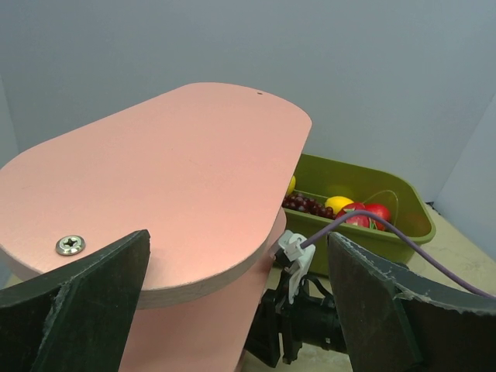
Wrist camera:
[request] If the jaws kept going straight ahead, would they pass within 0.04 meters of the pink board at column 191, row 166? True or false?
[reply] False
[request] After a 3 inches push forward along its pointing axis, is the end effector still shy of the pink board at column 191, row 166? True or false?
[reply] True
